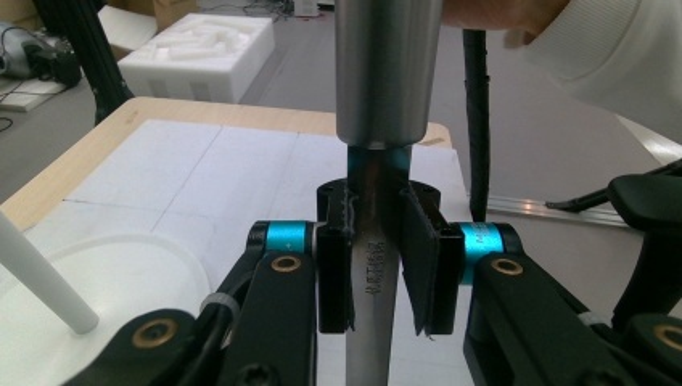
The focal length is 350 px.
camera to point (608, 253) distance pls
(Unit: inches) 48.0 in
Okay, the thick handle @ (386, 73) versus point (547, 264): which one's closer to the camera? the thick handle @ (386, 73)
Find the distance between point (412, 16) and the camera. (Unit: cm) 7.6 cm
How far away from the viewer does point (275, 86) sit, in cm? 204.2 cm
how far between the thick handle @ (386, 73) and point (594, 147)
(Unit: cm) 206.1 cm
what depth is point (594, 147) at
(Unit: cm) 171.1 cm
